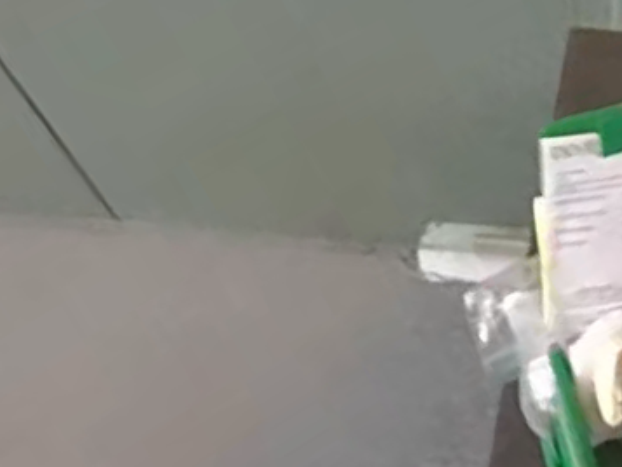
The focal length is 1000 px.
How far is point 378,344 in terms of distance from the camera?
164.7 centimetres

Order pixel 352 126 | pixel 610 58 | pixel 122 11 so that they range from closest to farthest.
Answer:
pixel 610 58, pixel 122 11, pixel 352 126

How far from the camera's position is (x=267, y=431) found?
1.567 metres

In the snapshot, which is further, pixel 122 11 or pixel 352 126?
pixel 352 126

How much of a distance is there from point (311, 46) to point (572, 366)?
1184mm

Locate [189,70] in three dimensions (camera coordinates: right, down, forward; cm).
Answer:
(-17.5, -24.8, 156.7)

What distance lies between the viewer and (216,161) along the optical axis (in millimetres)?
1649

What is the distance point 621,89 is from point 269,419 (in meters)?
0.848

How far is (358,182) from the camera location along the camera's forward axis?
69.44 inches

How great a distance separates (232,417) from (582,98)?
0.847 m

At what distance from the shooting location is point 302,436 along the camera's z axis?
157.6 cm

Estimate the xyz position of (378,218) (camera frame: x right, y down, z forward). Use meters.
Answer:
(0.124, -0.027, 1.785)

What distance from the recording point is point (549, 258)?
54.2 cm

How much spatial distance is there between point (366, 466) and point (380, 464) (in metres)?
0.023

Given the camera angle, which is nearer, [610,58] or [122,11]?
[610,58]

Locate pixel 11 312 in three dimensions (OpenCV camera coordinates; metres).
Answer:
(-0.577, 0.153, 2.182)

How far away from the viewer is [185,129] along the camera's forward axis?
1606 millimetres

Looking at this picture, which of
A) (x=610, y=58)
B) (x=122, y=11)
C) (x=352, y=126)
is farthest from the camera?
(x=352, y=126)

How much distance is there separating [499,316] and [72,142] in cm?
121.2

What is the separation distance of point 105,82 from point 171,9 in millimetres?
144

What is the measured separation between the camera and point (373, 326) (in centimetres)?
164.6

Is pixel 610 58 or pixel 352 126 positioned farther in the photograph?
pixel 352 126

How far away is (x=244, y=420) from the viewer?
61.84 inches
